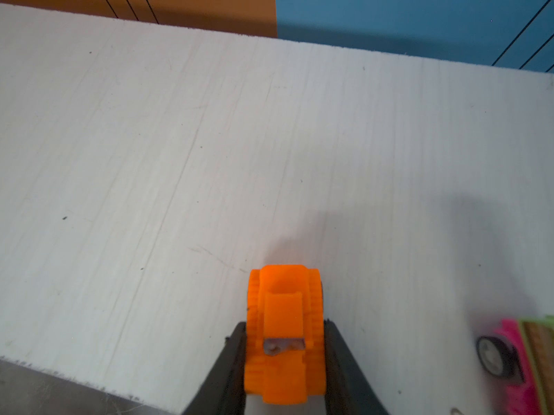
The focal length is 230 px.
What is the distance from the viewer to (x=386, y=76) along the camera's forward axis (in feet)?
0.460

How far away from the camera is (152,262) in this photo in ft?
0.375

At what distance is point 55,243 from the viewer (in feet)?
0.395

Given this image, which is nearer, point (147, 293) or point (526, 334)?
point (526, 334)

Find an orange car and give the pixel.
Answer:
(281, 298)

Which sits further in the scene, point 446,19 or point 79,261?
point 446,19

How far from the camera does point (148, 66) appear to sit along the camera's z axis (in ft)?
0.512

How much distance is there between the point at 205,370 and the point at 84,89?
17.3 centimetres

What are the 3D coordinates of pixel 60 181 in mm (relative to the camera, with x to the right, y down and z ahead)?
(-119, -14, 132)

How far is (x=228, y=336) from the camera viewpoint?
0.102m

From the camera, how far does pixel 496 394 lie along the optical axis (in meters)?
0.089

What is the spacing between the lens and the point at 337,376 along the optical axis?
0.070 metres

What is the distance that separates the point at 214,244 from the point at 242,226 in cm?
1.5

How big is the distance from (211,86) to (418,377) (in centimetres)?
17.5

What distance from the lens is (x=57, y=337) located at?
0.107 m

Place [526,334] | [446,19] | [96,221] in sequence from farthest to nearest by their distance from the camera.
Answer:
[446,19]
[96,221]
[526,334]

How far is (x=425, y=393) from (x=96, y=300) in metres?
0.144

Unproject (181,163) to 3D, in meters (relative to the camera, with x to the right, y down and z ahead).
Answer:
(-0.052, -0.023, 0.131)
